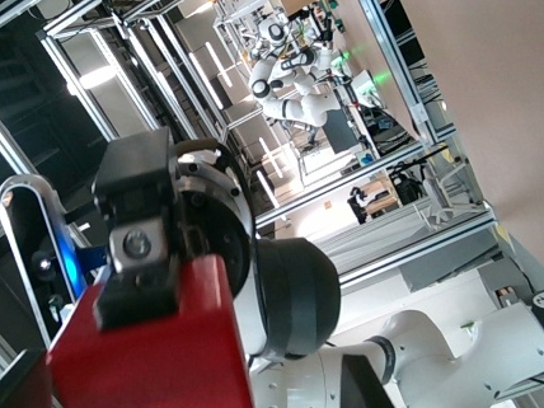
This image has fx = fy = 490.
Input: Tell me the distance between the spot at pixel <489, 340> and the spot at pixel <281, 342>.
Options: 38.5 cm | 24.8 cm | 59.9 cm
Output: 59.9 cm
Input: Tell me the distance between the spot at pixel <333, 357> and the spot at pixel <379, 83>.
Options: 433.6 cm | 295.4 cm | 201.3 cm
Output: 201.3 cm
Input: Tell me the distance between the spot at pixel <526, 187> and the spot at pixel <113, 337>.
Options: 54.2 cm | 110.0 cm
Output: 110.0 cm
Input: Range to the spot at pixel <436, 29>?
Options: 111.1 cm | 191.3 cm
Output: 111.1 cm
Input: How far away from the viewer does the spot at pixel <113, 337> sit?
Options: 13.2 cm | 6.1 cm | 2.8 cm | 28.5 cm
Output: 13.2 cm
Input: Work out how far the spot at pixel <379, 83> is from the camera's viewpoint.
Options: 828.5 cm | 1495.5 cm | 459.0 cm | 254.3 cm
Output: 254.3 cm
